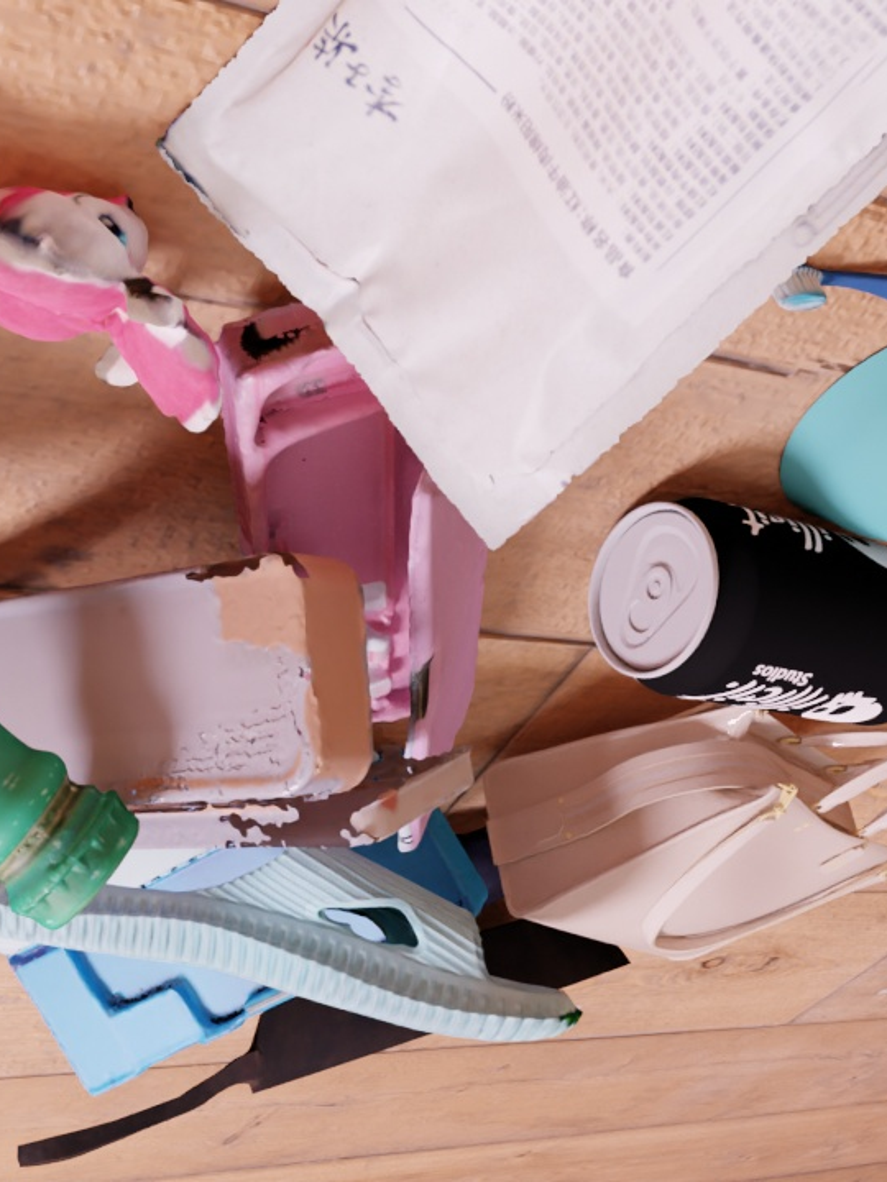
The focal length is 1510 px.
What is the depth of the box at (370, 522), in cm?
53.6
